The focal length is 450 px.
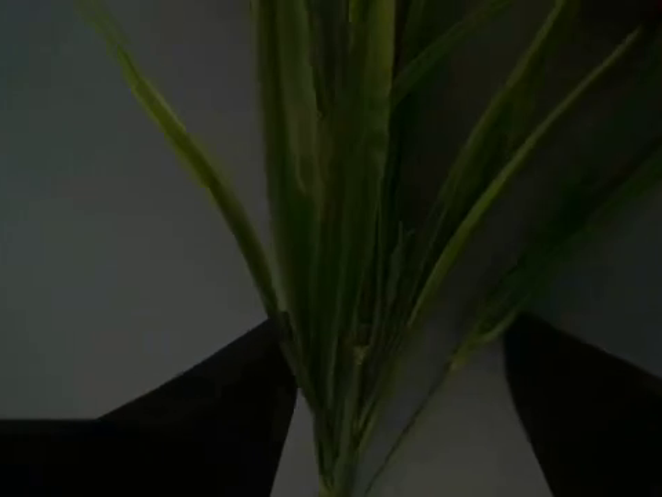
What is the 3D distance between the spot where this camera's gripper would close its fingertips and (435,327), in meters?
0.007

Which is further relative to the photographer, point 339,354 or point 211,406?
point 339,354

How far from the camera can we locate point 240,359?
78 mm

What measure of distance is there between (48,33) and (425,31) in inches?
4.47

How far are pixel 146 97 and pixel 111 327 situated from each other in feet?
0.267

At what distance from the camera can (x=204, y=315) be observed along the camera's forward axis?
139 millimetres

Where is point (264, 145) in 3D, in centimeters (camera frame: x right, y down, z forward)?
(-1.6, -2.6, 11.3)

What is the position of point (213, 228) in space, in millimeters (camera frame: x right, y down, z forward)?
(-33, -6, 128)

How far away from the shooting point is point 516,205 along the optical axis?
91mm

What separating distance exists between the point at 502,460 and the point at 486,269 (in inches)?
1.93

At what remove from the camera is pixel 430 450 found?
116 millimetres

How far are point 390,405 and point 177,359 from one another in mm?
73

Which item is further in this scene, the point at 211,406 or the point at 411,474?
the point at 411,474

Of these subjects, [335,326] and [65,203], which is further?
[65,203]

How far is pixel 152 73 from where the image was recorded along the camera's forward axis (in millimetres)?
123

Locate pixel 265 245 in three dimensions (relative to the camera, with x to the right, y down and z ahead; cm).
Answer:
(-1.7, -0.1, 12.1)

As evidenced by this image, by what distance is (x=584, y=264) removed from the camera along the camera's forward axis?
0.286ft

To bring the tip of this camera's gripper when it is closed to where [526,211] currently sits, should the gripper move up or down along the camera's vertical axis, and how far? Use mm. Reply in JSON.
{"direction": "up", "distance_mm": 27}

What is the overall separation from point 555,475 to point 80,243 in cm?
15.3

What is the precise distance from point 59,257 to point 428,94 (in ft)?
0.457

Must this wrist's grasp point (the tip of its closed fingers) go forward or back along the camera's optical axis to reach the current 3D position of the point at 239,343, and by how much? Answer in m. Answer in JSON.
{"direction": "back", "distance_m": 0.023}

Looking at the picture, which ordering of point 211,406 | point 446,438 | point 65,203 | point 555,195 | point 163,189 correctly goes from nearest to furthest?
point 211,406, point 555,195, point 446,438, point 163,189, point 65,203

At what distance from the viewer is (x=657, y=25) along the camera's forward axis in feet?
0.237

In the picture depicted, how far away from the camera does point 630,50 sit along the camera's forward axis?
0.075 meters

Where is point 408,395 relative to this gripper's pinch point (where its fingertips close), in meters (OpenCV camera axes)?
(0.002, 0.019, 0.007)

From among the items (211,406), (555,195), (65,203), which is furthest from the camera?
(65,203)

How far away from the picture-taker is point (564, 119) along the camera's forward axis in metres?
0.083
